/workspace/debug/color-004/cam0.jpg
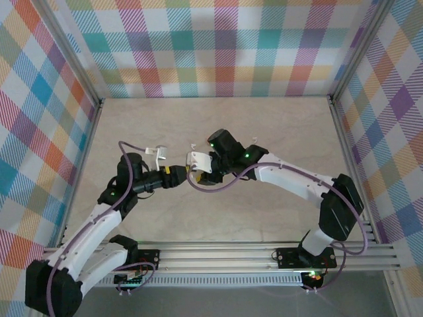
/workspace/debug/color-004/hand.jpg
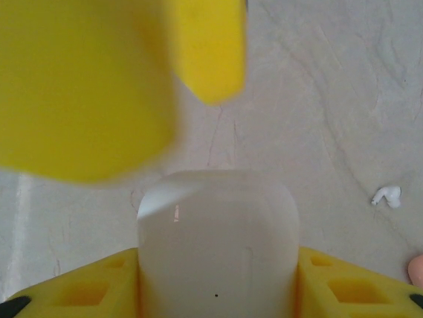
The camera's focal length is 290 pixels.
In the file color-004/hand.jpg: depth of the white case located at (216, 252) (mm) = 73
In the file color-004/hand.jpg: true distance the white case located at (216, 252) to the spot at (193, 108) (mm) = 230
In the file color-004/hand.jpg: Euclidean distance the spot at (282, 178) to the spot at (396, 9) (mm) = 298
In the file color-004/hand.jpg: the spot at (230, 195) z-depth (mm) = 77
